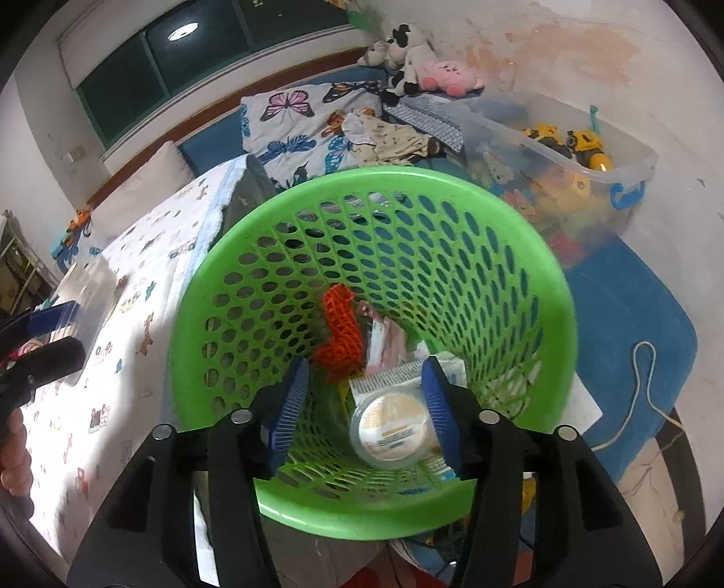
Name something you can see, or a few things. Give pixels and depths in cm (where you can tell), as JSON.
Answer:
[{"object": "clear plastic cup", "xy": [392, 430]}, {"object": "basket", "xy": [226, 253], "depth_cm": 21.6}]

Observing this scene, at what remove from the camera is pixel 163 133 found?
131.0cm

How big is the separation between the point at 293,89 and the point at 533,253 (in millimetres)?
1146

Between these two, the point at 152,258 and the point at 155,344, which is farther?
the point at 152,258

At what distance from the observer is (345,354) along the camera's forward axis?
0.308 meters

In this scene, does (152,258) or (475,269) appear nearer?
(475,269)

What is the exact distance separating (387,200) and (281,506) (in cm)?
25.0

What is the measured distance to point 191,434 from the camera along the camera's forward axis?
0.231ft

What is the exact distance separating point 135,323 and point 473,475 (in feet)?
1.054

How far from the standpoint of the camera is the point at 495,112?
0.569 metres

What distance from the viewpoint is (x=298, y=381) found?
104 millimetres

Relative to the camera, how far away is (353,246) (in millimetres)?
295

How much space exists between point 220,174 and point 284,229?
0.959 feet

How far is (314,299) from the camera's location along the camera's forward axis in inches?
12.51

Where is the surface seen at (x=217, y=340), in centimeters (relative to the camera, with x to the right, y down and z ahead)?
(-11.5, 3.8, 19.5)

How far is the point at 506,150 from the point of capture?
1.498ft

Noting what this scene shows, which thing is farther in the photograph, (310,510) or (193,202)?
(193,202)

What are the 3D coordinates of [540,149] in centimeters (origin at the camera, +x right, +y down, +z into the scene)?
(28.2, -22.7, 33.7)
